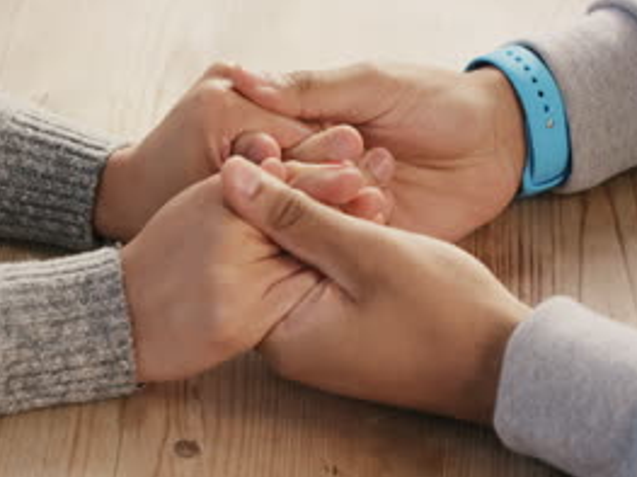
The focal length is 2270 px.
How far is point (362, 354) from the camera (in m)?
1.02
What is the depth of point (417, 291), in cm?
101.7
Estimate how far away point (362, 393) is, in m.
1.03
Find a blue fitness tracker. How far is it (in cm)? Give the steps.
Position in the image: (536, 117)
Opposite edges: (514, 44), (555, 187)
Span in the image = √((555 − 514)² + (187 − 44)²) = 149 px
True span ≈ 7.5 cm
Distance = focal length × true span ÷ span in the image = 2270 × 7.5 ÷ 149 = 114.3 cm
